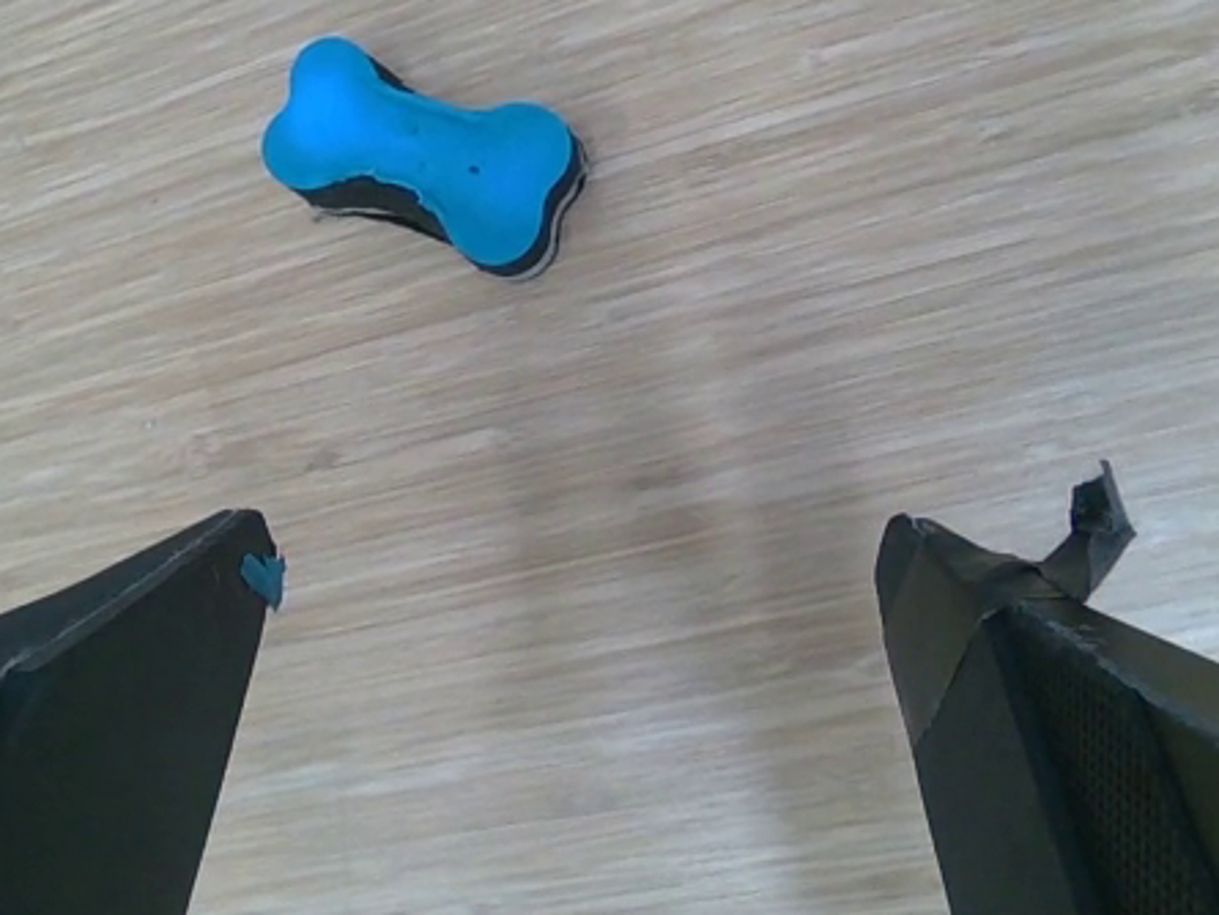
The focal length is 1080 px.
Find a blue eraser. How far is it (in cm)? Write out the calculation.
Position in the image: (483, 179)
Endpoints: (283, 108), (565, 207)
Apparent size = √((565 − 283)² + (207 − 108)²) = 299 px
Actual size ≈ 6.8 cm
Distance from the camera = focal length × actual size ÷ apparent size = 1080 × 6.8 ÷ 299 = 24.6 cm
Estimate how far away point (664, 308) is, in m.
0.248
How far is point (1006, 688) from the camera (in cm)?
10.5
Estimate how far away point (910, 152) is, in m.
0.238
